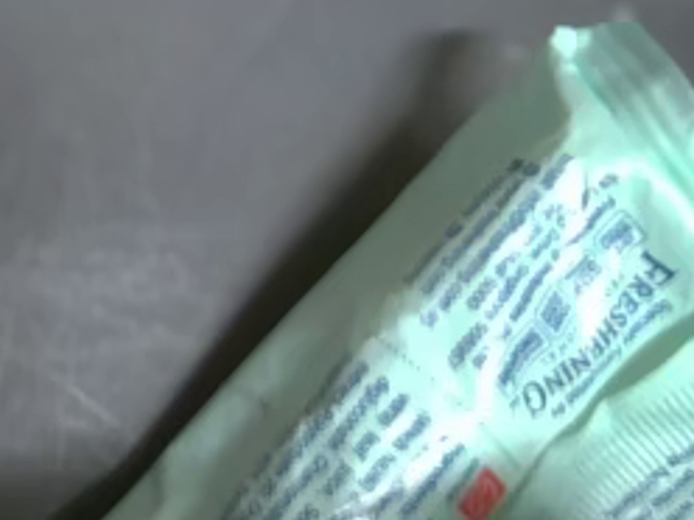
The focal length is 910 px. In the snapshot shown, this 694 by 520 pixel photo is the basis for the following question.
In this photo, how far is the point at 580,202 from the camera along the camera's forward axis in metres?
0.10

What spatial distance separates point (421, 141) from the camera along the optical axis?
12.2cm

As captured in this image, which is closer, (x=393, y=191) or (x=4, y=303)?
(x=4, y=303)

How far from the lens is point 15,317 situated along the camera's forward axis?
100 millimetres

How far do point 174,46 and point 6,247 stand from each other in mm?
31

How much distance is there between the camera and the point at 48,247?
0.10 meters

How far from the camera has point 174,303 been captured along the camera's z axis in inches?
4.25

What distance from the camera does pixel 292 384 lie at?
0.10m

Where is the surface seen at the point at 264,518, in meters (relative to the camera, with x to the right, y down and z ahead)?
(-0.008, 0.026, 0.090)

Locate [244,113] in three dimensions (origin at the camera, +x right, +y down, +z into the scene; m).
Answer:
(-0.013, -0.018, 0.113)

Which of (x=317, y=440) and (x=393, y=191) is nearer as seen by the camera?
(x=317, y=440)

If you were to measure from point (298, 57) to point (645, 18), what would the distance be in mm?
50

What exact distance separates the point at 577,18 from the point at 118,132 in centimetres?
6.4

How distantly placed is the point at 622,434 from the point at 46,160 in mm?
70

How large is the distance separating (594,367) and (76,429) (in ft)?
0.19

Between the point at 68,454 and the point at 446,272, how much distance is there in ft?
0.16

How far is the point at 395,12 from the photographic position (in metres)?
0.12

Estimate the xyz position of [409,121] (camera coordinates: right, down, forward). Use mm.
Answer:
(7, -17, 122)

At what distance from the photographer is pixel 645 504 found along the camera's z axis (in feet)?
0.33

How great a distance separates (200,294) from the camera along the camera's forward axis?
0.359ft
